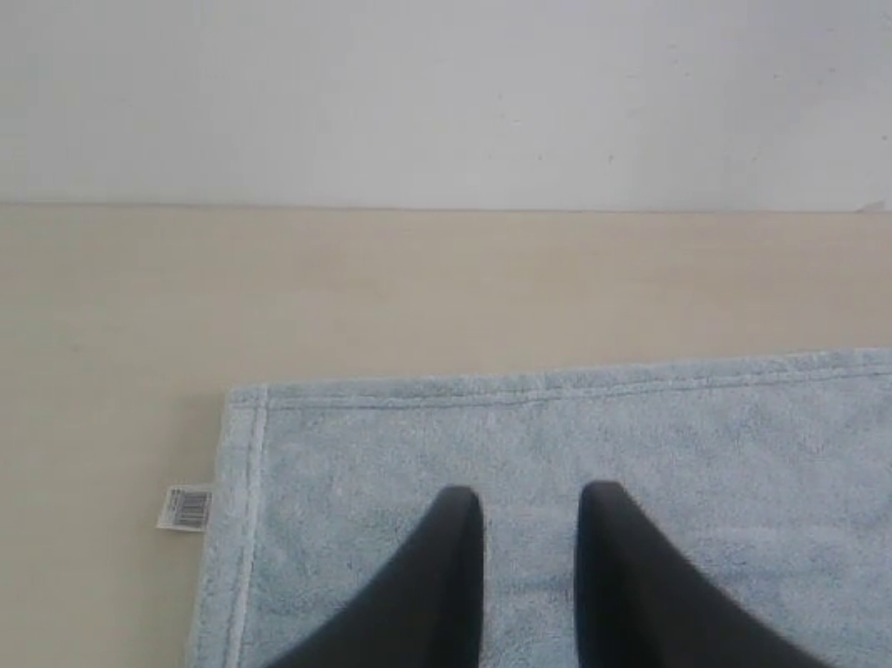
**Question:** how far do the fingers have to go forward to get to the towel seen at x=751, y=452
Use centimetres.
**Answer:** 30 cm

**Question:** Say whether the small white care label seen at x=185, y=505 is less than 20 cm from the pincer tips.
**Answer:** no

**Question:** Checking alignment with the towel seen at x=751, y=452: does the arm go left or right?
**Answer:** right

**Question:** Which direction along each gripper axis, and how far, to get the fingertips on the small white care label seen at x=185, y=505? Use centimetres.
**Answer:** 17 cm to the left / 14 cm down / 25 cm forward

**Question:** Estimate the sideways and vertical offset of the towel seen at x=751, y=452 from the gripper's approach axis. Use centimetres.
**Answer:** 12 cm to the right / 13 cm down

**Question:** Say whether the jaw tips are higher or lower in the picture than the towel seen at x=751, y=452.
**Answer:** lower

